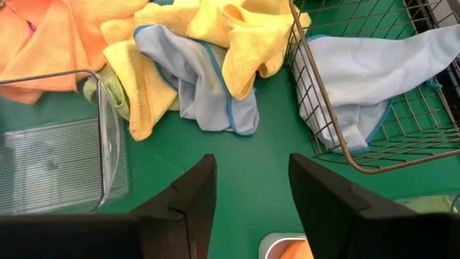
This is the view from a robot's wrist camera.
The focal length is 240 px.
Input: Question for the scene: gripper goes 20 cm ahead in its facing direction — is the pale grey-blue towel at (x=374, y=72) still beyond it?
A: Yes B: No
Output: A
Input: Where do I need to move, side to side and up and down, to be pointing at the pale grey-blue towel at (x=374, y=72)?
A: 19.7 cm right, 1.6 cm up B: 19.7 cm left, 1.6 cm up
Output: A
